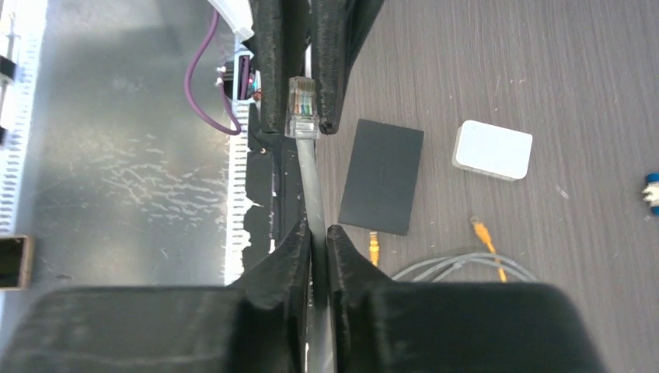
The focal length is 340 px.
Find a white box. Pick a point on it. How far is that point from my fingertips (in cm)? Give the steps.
Where the fingertips would meet: pixel (318, 231), depth ≈ 14.9 cm
White box: pixel (493, 149), depth ≈ 49.3 cm
Ahead = object depth − fingertip depth = 49.3 − 14.9 = 34.4 cm
Right of the fingertips ≈ 25.1 cm
Down from the fingertips ≈ -7.9 cm
Distance = √(ahead² + right² + down²) = √(34.4² + 25.1² + (-7.9)²) = 43.3 cm
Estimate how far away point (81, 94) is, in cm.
55.2
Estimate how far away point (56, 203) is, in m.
0.522
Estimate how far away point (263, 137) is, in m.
0.526
